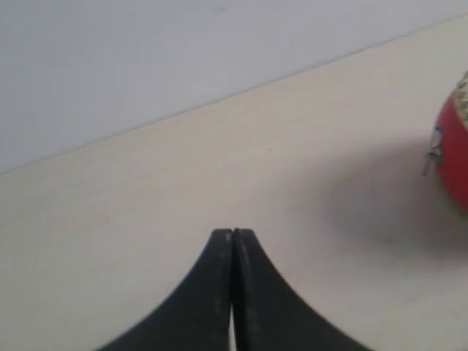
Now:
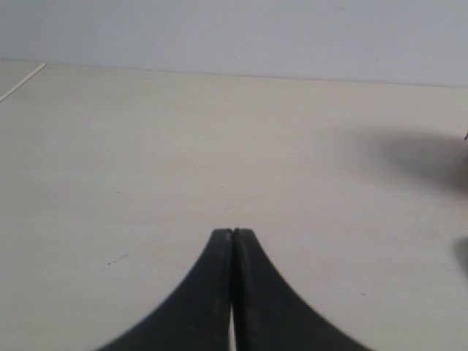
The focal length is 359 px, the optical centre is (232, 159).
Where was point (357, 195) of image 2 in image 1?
hidden
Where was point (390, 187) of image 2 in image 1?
[337, 292]
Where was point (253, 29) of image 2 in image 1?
[115, 80]
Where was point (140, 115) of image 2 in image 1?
[13, 266]
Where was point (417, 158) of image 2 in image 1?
[364, 213]
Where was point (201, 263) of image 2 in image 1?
on the gripper
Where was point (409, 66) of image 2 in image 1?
[326, 45]
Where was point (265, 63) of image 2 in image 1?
[153, 108]
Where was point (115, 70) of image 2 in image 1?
out of view
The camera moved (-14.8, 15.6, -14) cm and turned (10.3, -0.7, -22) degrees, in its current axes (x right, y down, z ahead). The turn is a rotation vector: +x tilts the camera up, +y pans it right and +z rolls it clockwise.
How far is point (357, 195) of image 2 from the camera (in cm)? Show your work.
Same point in image 1: hidden, so can't triangulate
Depth by eye ≈ 40.4 cm
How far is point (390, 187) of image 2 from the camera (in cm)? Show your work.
Same point in image 1: (337, 292)
Lens distortion: small
Corrected for the turn = (337, 292) rotated by (-10.3, 0.7, 22) degrees = (276, 406)
Shift in y = 406 - 187 = 219 px
Pixels from centre = 406 - 159 = 247 px
Depth = (focal length * move down - pixels from centre * move ahead) / shift = (359 * 15.6 - 247 * (-14)) / 219 = (5600.4 - (-3458)) / 219 = 9058.4 / 219 = 41.4 cm
